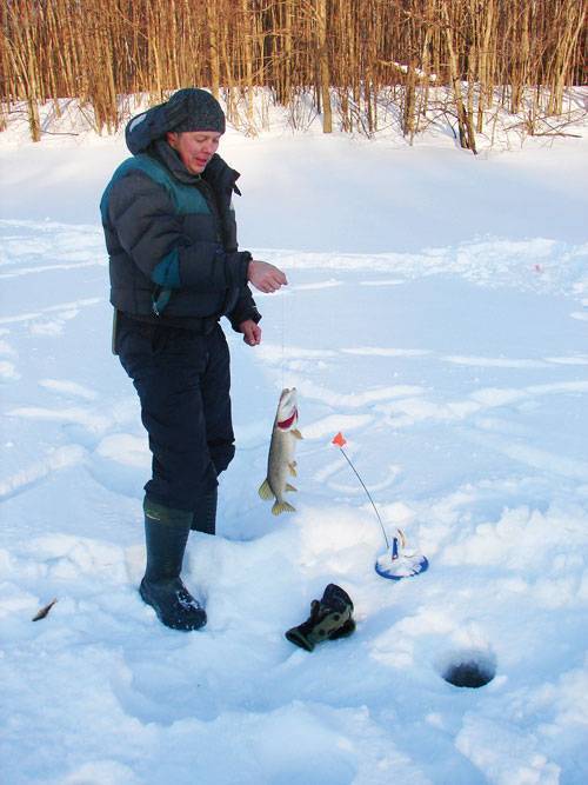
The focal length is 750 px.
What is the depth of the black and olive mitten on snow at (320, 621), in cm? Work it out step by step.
Edge pixels: (347, 592), (300, 648)
Actual span ≈ 26.1 cm
Span in pixels = √((347 - 300)² + (648 - 592)²) = 73 px
Distance = focal length × actual span / span in pixels = 750 × 26.1 / 73 = 268.2 cm
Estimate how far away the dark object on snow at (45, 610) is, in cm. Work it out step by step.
Edge pixels: (33, 622), (56, 599)
Actual span ≈ 12.2 cm
Span in pixels = √((56 - 33)² + (622 - 599)²) = 33 px
Distance = focal length × actual span / span in pixels = 750 × 12.2 / 33 = 277.3 cm
